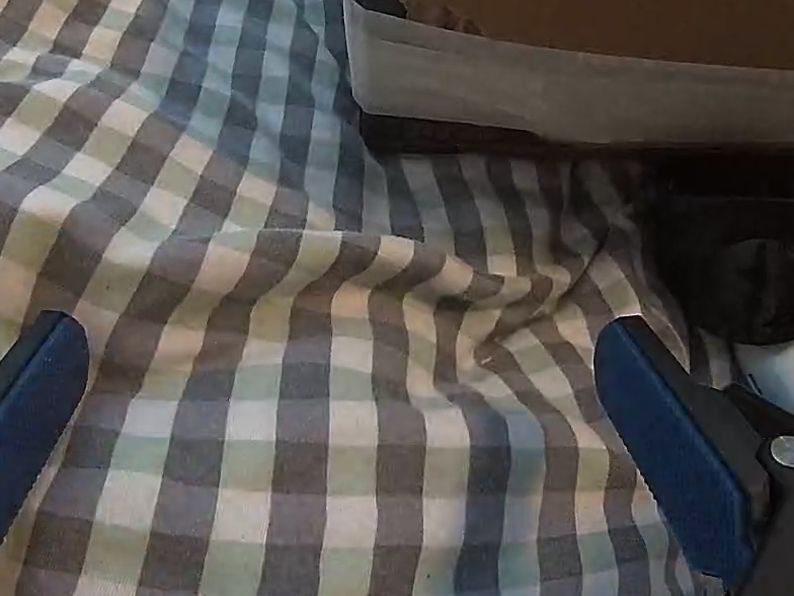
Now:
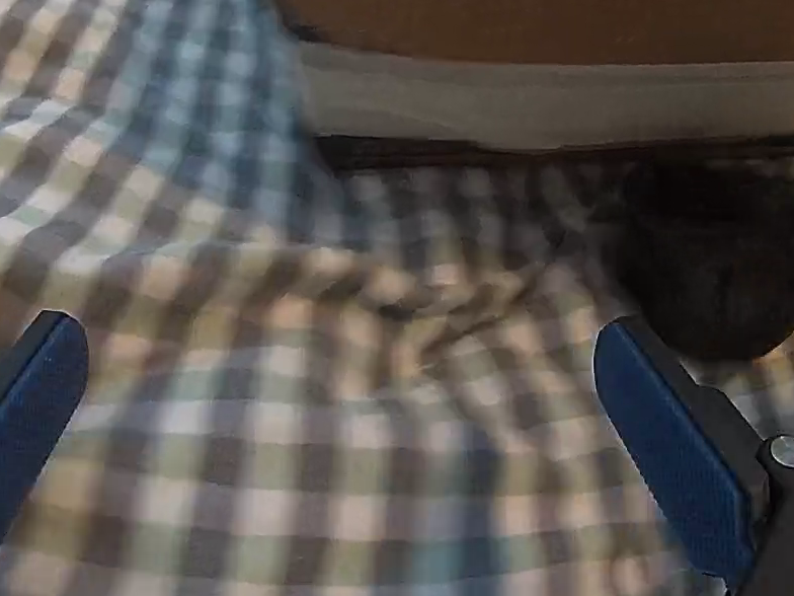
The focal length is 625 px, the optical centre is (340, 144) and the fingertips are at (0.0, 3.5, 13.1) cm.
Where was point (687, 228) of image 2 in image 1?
[721, 230]
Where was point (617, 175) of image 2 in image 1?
[653, 174]
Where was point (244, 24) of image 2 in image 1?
out of view
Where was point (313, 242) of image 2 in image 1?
[367, 227]
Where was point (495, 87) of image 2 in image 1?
[552, 74]
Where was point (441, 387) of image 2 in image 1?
[501, 382]
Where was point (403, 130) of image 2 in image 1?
[462, 113]
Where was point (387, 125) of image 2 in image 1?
[446, 106]
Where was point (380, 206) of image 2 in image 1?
[430, 192]
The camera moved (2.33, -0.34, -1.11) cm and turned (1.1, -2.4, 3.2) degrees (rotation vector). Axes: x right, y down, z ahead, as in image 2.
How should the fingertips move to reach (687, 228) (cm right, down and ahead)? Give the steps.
Match in image 1: (721, 230)
Lens distortion: too large to triangulate
Depth by eye ≈ 16.3 cm
Right of the camera ≈ 10.3 cm
Down from the camera ≈ 2.5 cm
From the fingertips = (right, down, depth) - fingertips = (10.3, 2.5, 16.3) - (0.0, 3.5, 13.1) = (10.3, -1.0, 3.2) cm
Is that point where the fingertips would close? no
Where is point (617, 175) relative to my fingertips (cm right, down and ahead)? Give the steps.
Match in image 1: (653, 174)
Lens distortion: too large to triangulate
Depth by eye ≈ 21.3 cm
Right of the camera ≈ 10.2 cm
Down from the camera ≈ 1.2 cm
From the fingertips = (right, down, depth) - fingertips = (10.2, 1.2, 21.3) - (0.0, 3.5, 13.1) = (10.2, -2.3, 8.2) cm
Is that point where the fingertips would close? no
